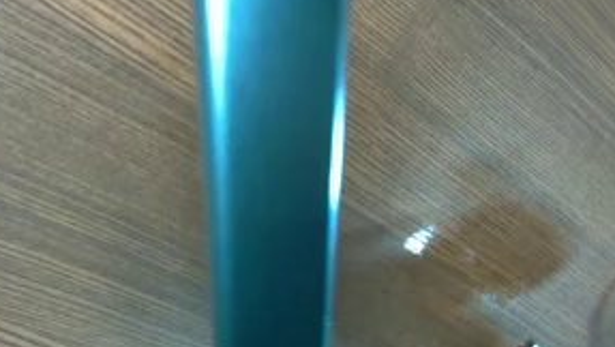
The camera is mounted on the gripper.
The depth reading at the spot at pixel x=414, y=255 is 35.9 centimetres.
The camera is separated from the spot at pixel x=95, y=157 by 27.7 centimetres.
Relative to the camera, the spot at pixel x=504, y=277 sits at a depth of 38.9 centimetres.
